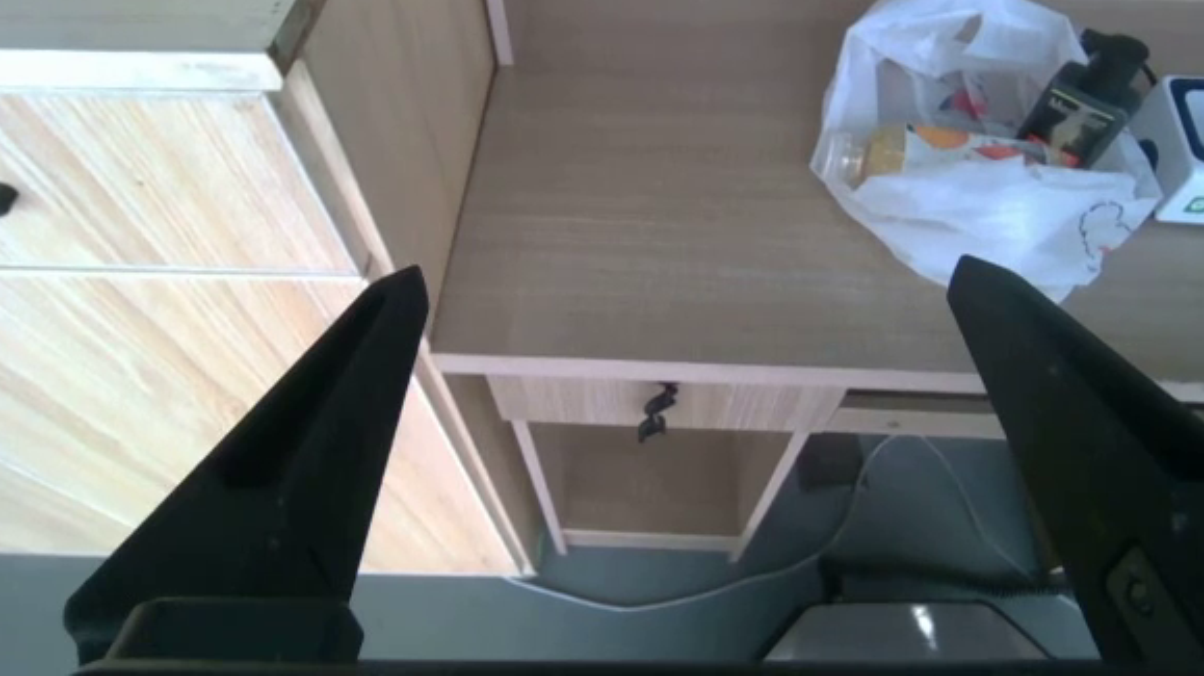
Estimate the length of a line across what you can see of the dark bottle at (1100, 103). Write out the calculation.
Actual size ≈ 5.9 cm
Endpoints: (1057, 75), (1126, 121)
Size in pixels = √((1126 − 1057)² + (121 − 75)²) = 83 px
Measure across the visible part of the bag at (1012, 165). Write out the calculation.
Actual size ≈ 26.8 cm
Endpoints: (855, 23), (1108, 252)
Size in pixels = √((1108 − 855)² + (252 − 23)²) = 341 px
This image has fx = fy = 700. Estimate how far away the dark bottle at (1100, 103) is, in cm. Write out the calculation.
Distance from the camera = focal length × actual size / size in pixels = 700 × 5.9 / 83 = 49.8 cm
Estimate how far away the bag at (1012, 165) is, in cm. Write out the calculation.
Distance from the camera = focal length × actual size / size in pixels = 700 × 26.8 / 341 = 55.0 cm
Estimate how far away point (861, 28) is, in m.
0.58
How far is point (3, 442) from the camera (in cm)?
67.4
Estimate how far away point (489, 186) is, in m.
0.59
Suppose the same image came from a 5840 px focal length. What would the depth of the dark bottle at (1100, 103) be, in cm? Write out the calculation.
Distance from the camera = focal length × actual size / size in pixels = 5840 × 5.9 / 83 = 415.1 cm
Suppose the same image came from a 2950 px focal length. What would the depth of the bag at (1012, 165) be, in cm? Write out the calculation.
Distance from the camera = focal length × actual size / size in pixels = 2950 × 26.8 / 341 = 231.8 cm
